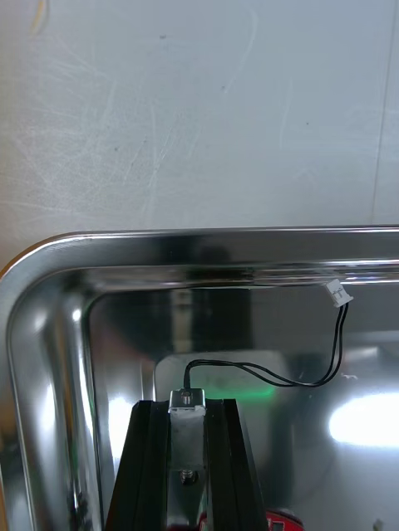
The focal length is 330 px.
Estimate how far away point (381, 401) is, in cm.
15.6
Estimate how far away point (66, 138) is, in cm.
13.0
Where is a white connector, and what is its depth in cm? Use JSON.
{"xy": [336, 292], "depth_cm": 14.4}
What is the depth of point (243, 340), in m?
0.147
